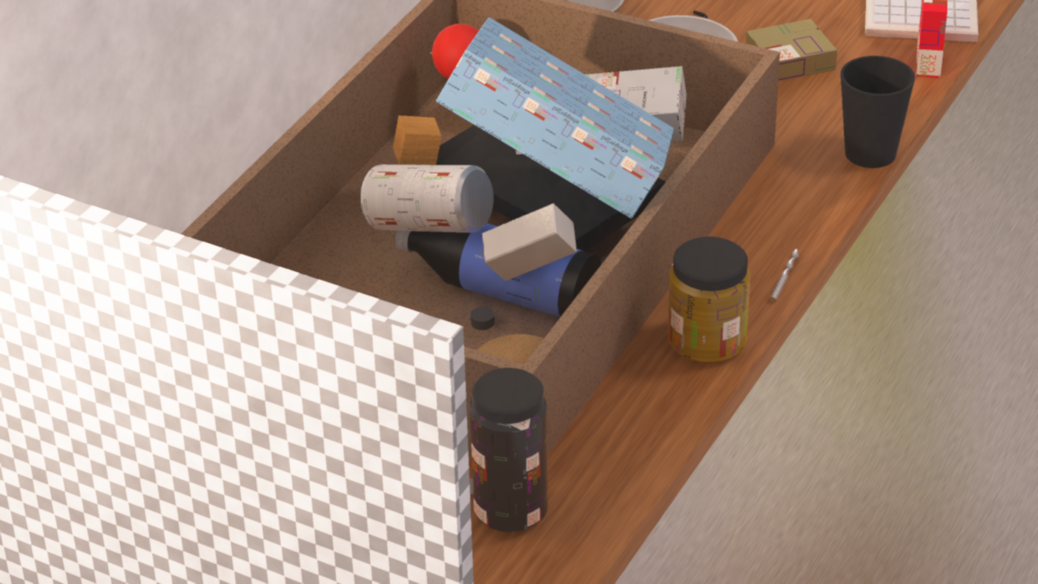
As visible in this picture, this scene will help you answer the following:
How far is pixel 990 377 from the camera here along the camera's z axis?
339.4cm

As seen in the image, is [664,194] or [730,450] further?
[730,450]

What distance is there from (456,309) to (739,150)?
35.8 cm

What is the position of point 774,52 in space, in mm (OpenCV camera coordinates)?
(273, -256, 2482)

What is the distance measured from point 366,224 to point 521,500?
0.499 metres

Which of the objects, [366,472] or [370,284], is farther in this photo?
[370,284]

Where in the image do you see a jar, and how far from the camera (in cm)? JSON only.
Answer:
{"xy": [508, 450], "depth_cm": 200.9}

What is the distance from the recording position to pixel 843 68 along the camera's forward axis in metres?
2.488

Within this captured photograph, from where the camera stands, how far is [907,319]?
350.5 centimetres

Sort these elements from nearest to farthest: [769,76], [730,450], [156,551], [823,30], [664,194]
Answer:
1. [156,551]
2. [664,194]
3. [769,76]
4. [823,30]
5. [730,450]

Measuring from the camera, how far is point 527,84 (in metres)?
2.227

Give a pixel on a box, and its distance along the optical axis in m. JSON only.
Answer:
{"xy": [796, 48], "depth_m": 2.660}

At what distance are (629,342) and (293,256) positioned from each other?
37.3 centimetres

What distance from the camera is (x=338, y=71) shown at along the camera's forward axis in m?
2.995

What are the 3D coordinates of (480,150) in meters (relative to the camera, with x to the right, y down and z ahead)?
(-0.040, -0.150, 2.452)

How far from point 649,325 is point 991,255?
1.458m

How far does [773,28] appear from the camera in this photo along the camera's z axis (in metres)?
2.696

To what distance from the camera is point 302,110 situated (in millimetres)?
2940

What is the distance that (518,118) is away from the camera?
2232 mm
